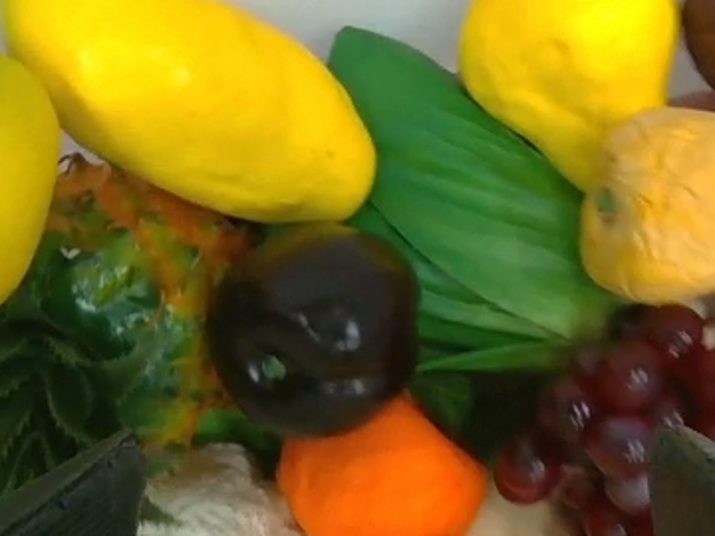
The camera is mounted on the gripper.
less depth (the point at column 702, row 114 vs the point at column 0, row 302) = point at column 0, row 302
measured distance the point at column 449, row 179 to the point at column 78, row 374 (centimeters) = 13
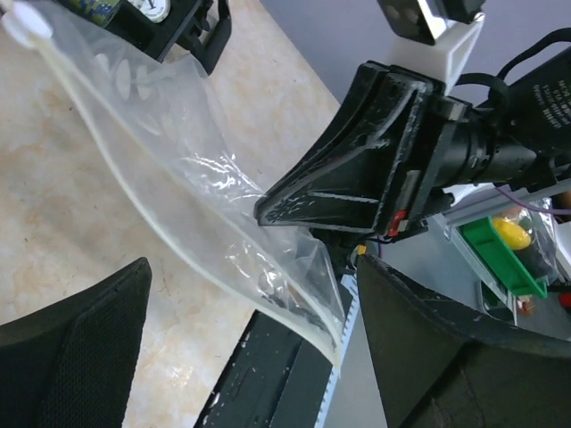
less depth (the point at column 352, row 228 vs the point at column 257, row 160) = point at column 352, row 228
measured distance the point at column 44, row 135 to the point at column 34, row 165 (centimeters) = 3
